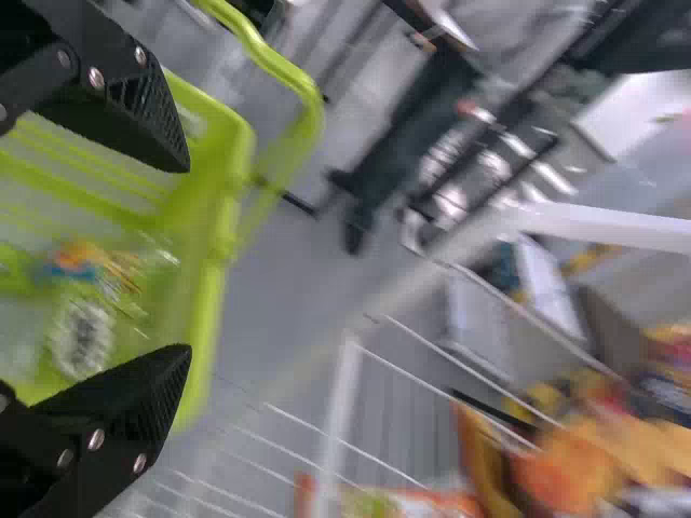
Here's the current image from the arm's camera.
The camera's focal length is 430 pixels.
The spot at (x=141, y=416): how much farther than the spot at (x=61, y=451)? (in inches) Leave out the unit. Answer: 1.4
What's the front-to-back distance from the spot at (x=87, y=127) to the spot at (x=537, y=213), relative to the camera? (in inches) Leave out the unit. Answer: 4.7
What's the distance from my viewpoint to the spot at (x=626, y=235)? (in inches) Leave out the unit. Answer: 9.1
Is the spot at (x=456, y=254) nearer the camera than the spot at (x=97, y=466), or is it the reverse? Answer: spot at (x=97, y=466)
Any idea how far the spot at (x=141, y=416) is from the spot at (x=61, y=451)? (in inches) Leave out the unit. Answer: 1.4
